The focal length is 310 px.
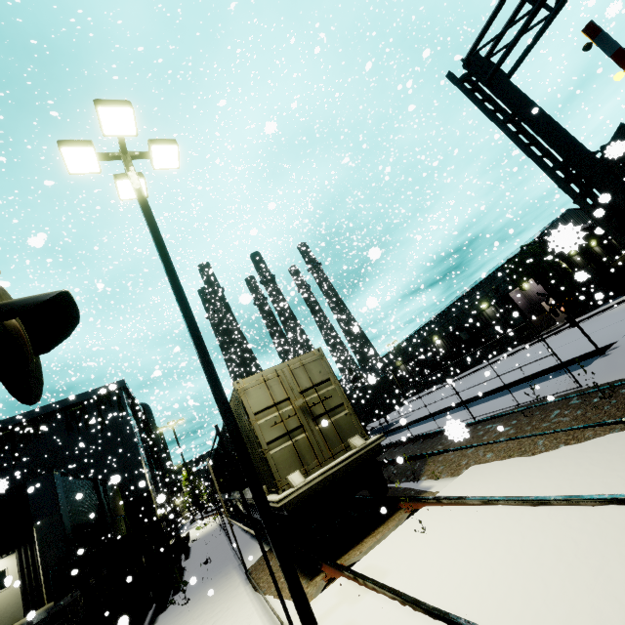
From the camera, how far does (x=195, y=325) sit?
5.82 meters

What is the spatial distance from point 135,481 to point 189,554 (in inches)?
551

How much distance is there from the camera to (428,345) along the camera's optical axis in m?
44.5

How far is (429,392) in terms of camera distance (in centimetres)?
4069

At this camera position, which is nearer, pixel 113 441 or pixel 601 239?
pixel 113 441

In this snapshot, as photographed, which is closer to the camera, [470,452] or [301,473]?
[301,473]

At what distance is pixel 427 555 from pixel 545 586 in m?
1.90

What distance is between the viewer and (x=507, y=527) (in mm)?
4117

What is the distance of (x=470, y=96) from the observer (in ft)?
28.4

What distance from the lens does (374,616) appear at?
150 inches

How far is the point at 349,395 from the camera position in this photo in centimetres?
2691

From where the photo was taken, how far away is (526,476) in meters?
5.18

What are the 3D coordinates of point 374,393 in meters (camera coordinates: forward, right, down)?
(24.67, 4.90, 6.36)

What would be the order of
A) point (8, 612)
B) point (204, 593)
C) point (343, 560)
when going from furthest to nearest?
point (8, 612), point (204, 593), point (343, 560)

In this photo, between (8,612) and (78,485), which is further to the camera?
(78,485)

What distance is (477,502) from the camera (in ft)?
16.7

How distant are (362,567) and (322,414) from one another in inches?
125

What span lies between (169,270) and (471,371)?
36.3 metres

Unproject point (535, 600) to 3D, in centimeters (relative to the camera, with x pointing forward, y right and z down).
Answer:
(284, 203, 261)

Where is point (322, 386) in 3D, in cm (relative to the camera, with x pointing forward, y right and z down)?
(819, 27, 193)

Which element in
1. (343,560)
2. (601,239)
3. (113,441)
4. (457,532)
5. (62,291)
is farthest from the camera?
(601,239)

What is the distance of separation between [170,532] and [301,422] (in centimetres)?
3836

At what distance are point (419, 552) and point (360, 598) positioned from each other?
3.47 feet
